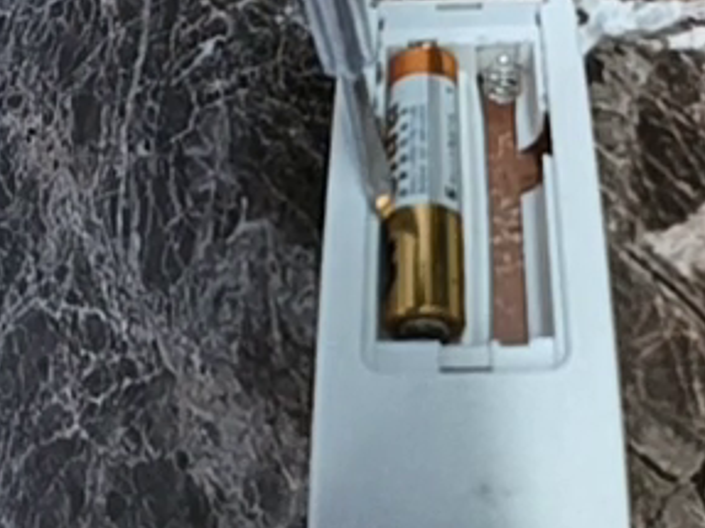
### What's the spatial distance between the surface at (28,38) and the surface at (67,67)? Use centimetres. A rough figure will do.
They're about 2 cm apart.

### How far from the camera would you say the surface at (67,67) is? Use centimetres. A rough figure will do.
Maybe 18 cm.

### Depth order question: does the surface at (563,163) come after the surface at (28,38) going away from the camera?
no

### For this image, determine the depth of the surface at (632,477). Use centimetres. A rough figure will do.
Looks like 12 cm.

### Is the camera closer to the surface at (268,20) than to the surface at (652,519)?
no

